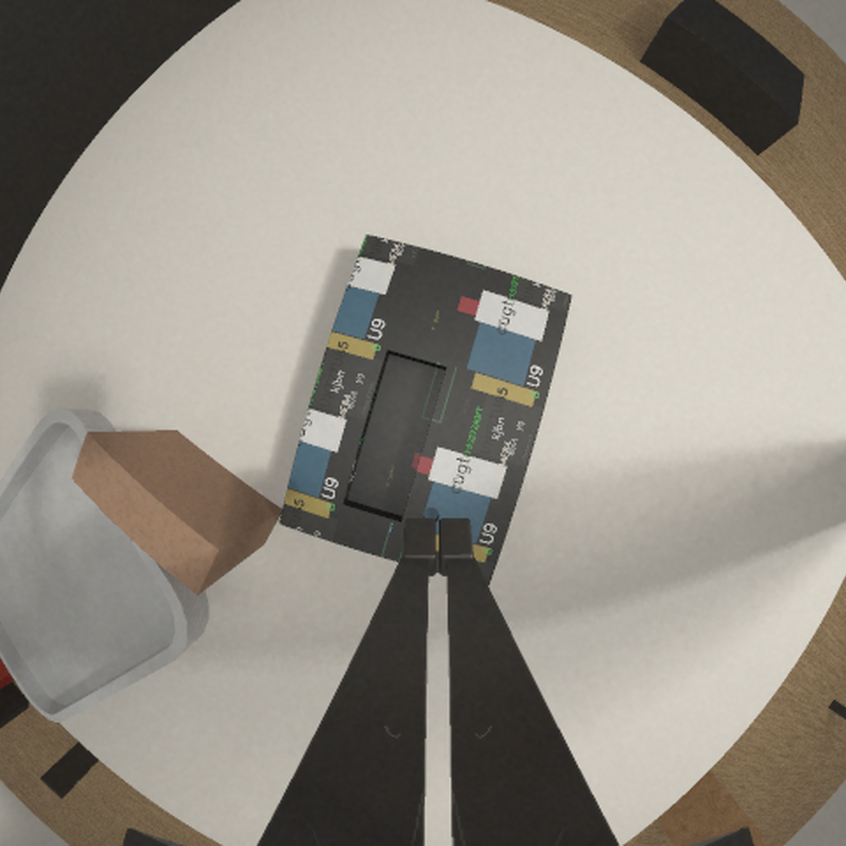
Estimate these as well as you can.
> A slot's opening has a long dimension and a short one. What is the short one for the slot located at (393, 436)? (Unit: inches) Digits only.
1.1
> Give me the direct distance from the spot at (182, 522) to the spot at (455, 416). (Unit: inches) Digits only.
4.9
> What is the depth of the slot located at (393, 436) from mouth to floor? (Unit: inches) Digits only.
0.5
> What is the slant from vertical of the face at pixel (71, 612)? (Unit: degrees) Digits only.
90
